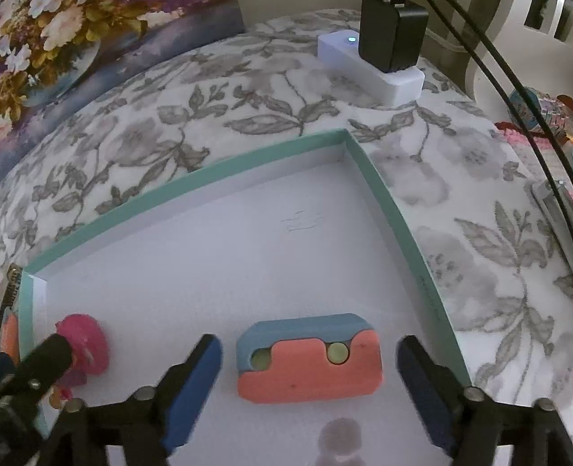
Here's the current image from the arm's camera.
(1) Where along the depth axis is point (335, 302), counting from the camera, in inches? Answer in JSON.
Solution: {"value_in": 5.9}
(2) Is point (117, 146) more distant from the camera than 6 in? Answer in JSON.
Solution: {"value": true}
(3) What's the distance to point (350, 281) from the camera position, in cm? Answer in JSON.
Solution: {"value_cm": 15.3}
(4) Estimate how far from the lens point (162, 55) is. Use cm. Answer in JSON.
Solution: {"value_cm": 31.1}
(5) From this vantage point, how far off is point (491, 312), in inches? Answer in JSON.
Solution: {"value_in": 5.3}
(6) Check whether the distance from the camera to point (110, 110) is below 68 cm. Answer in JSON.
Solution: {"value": true}
